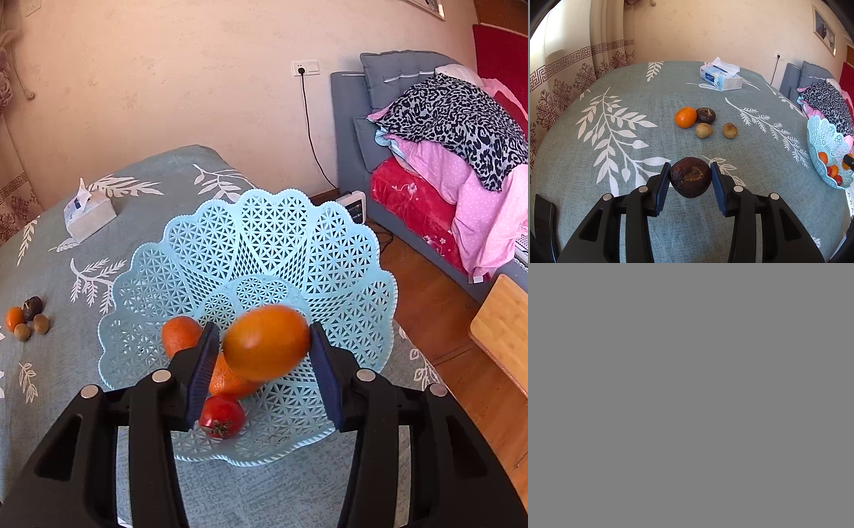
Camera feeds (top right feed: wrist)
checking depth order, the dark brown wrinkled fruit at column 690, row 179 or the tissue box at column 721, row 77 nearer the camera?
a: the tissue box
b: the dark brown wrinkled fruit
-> b: the dark brown wrinkled fruit
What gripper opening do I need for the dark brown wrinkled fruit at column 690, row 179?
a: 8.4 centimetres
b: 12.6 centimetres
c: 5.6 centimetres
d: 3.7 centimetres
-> d: 3.7 centimetres
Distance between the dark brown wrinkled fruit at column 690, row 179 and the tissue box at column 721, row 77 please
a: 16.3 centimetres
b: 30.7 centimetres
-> b: 30.7 centimetres
